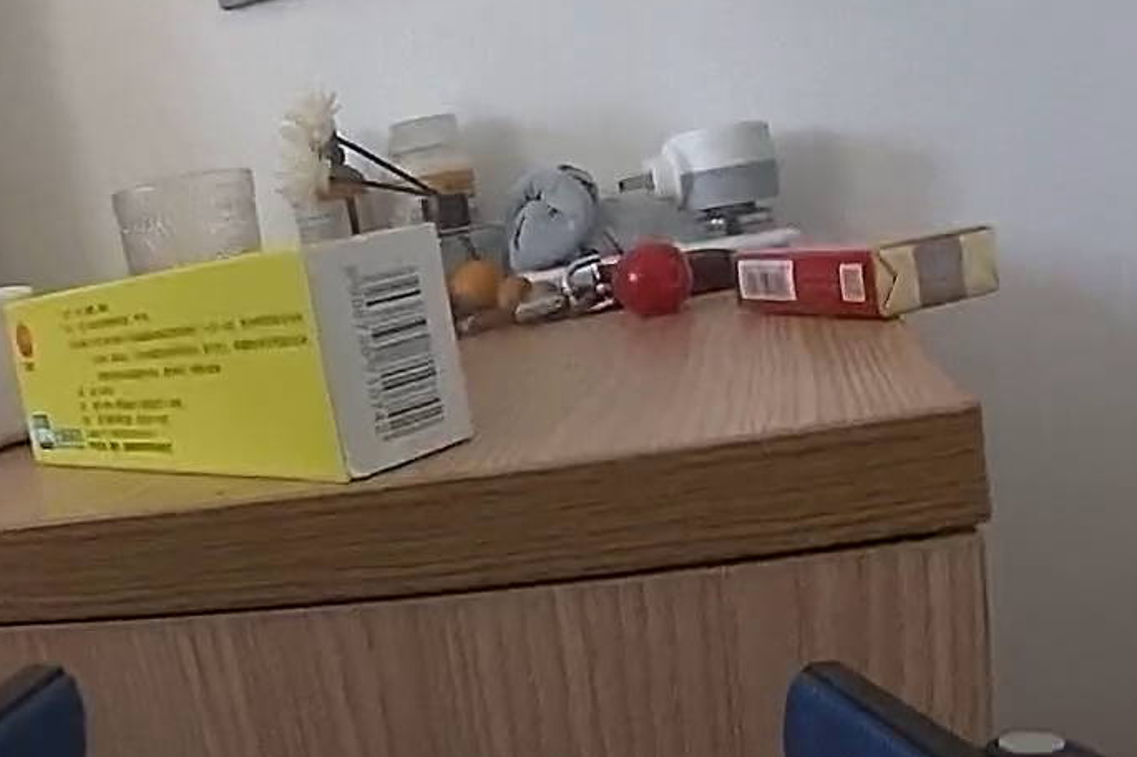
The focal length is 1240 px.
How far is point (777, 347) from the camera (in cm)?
34.3
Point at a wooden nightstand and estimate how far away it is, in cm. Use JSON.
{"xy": [417, 522], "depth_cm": 25.7}
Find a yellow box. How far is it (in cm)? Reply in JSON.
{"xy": [185, 372], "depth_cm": 30.0}
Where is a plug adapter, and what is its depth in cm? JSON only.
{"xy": [724, 173], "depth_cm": 61.1}
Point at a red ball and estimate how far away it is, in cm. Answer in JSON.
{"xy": [649, 281], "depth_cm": 46.9}
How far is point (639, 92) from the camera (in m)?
0.676
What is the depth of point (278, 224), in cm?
72.6
